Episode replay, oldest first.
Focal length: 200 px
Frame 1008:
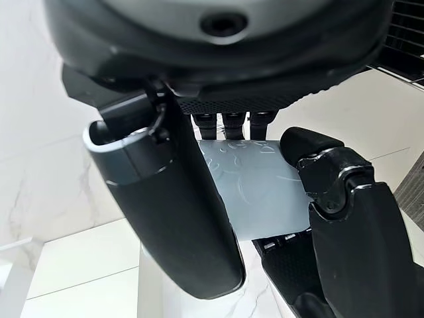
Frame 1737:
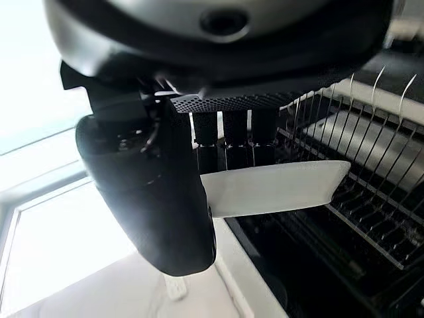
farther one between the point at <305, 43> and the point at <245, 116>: the point at <245, 116>
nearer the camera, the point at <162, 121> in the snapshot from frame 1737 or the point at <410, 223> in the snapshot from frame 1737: the point at <162, 121> in the snapshot from frame 1737
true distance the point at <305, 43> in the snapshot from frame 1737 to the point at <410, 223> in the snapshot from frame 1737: 0.488 meters
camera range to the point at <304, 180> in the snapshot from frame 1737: 0.132 meters
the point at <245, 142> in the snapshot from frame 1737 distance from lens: 0.144 meters
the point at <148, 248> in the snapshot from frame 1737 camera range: 0.083 meters
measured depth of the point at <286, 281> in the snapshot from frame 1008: 0.155 meters
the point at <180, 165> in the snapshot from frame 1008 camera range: 0.064 meters
